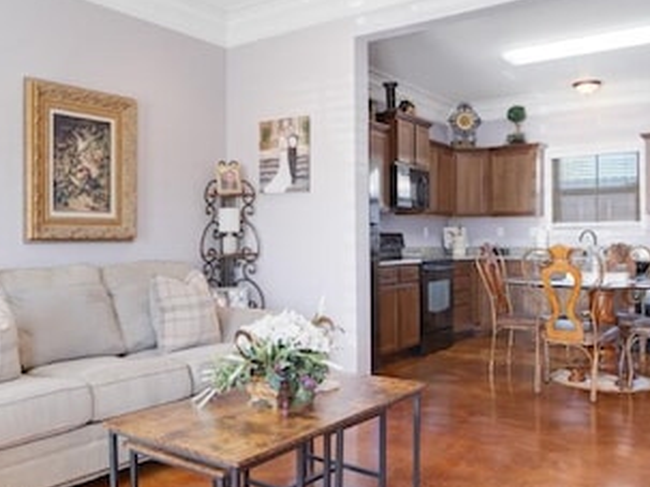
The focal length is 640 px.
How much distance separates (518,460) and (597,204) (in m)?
4.91

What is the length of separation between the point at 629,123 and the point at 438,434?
16.4 feet

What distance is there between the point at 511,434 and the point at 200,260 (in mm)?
2426

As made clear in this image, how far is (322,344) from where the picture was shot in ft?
7.98

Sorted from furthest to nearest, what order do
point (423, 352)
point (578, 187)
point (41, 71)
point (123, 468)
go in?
point (578, 187), point (423, 352), point (41, 71), point (123, 468)

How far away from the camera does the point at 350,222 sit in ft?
14.8

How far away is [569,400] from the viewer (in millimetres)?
4844

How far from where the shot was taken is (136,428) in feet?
7.01

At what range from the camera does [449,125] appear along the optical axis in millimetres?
8215

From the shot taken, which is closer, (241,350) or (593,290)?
(241,350)

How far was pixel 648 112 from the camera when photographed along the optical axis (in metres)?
7.33

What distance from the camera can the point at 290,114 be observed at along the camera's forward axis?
4.74 m

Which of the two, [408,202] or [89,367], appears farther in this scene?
[408,202]

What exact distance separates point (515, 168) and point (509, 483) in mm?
5384

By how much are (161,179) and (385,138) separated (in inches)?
99.0

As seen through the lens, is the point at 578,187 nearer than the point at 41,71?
No

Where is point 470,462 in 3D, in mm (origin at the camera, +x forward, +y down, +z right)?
(3460, 1130, 731)

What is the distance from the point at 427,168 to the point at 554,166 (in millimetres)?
1807

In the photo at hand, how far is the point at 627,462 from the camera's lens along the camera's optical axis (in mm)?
3555

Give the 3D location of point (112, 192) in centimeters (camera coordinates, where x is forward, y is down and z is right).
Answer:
(413, -35, -143)

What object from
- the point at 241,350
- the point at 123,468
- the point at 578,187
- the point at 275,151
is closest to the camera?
the point at 241,350

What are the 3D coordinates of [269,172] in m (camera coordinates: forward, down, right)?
(4.85, -0.54, -0.44)

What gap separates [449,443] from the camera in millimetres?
3758
